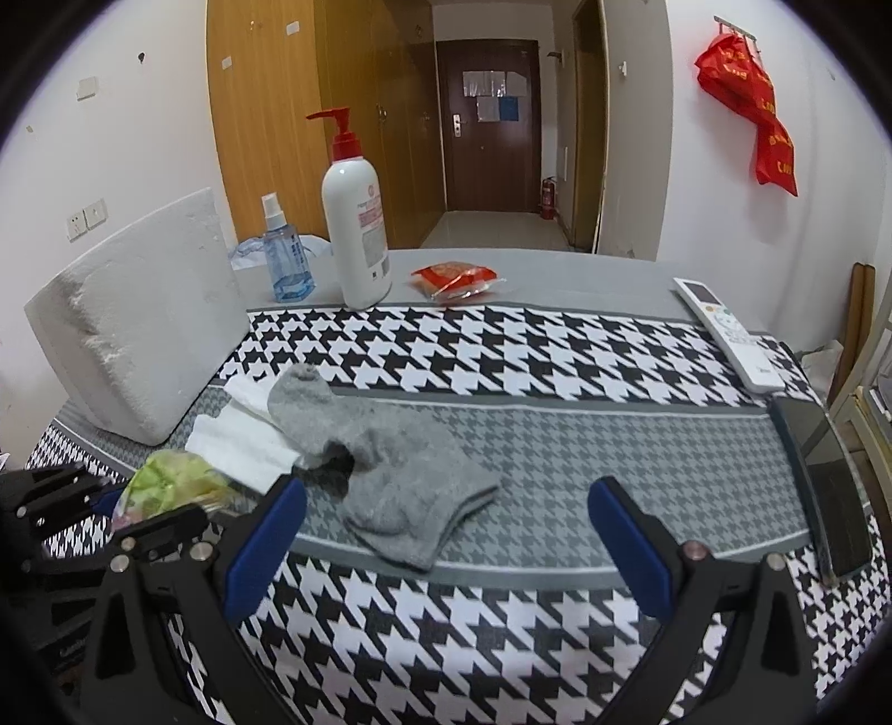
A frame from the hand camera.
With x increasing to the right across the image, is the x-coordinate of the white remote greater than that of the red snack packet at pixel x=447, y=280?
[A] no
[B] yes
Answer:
B
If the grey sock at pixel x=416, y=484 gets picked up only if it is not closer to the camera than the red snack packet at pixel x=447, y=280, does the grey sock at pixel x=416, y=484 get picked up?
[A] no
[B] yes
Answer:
A
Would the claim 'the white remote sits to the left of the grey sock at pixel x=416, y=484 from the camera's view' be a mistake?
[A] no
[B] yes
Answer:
B
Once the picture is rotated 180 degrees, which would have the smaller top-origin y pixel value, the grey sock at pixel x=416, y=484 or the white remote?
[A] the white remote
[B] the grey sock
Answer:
B
